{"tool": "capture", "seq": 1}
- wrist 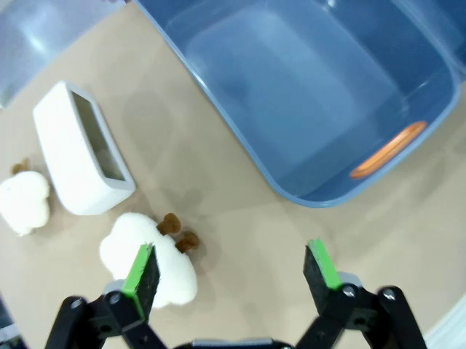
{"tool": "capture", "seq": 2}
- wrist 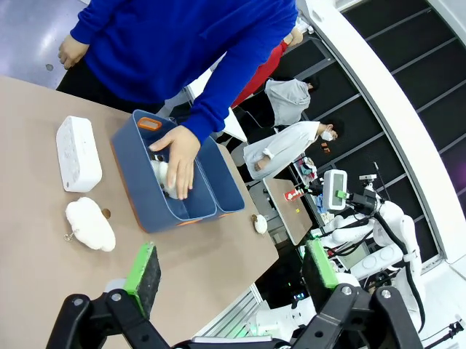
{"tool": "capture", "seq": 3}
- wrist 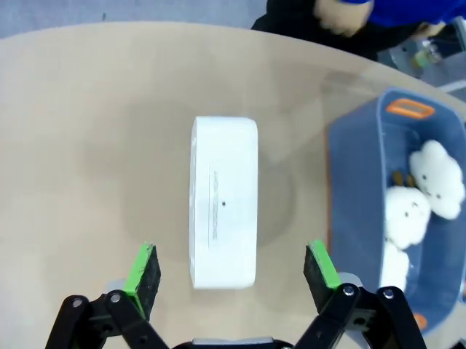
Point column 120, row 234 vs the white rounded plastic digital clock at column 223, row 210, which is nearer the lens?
the white rounded plastic digital clock at column 223, row 210
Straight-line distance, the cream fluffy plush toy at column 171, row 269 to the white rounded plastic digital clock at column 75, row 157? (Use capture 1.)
128 millimeters
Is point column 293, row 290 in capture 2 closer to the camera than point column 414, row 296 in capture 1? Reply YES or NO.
NO
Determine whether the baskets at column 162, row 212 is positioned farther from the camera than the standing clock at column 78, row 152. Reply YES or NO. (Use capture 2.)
YES
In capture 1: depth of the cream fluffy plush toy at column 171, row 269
216 millimeters
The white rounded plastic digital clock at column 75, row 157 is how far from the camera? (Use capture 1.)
199 millimeters
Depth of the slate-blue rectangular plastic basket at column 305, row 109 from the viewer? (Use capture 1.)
255 millimeters
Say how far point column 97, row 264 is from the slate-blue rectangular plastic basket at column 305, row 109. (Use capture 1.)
279 millimeters
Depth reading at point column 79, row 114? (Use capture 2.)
513 millimeters
